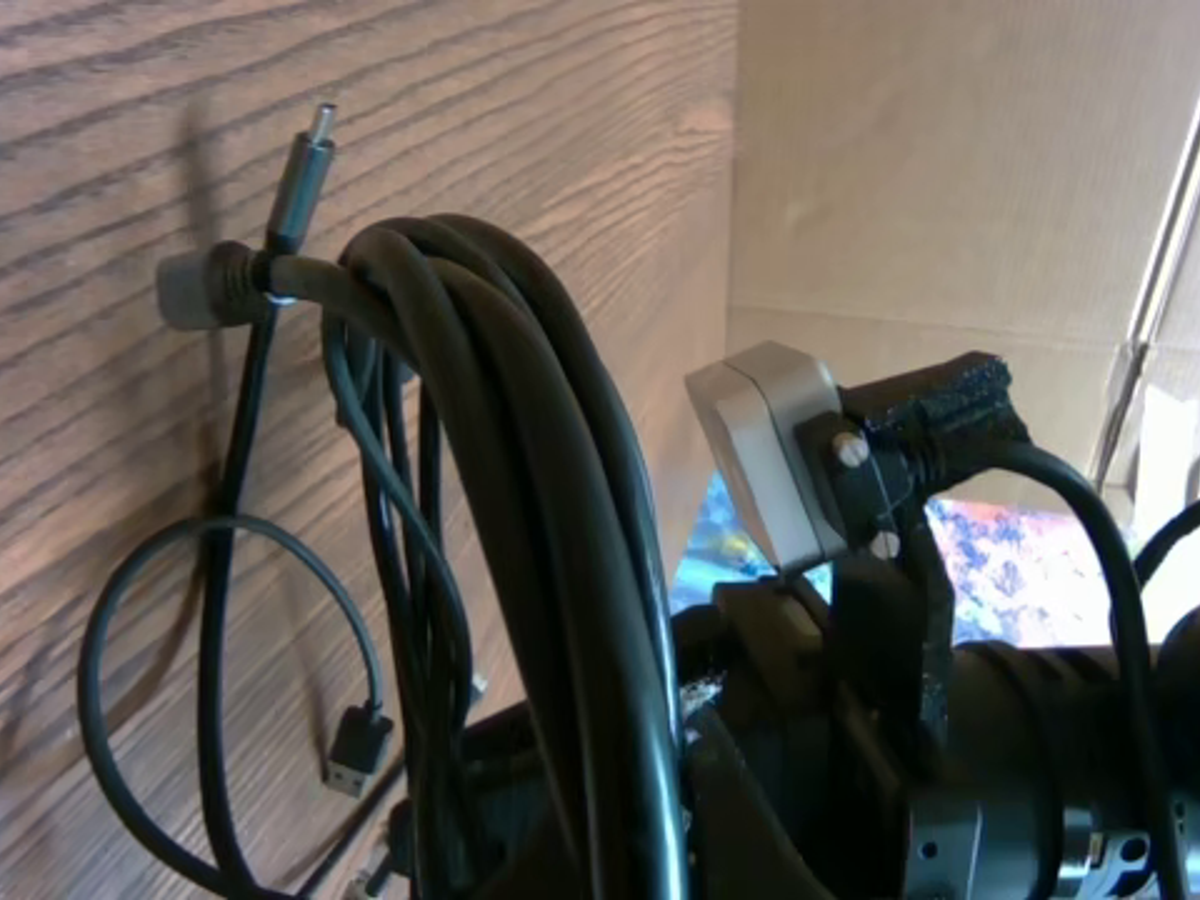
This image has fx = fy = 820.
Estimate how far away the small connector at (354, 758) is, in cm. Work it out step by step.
Actual size ≈ 2.7 cm
Edges: (344, 791), (372, 708)
Apparent size = √((372 − 344)² + (791 − 708)²) = 88 px
Distance from the camera = focal length × actual size ÷ apparent size = 820 × 2.7 ÷ 88 = 25.2 cm
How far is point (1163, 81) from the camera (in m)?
0.72
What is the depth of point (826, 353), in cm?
89.8
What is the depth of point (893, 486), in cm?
15.1
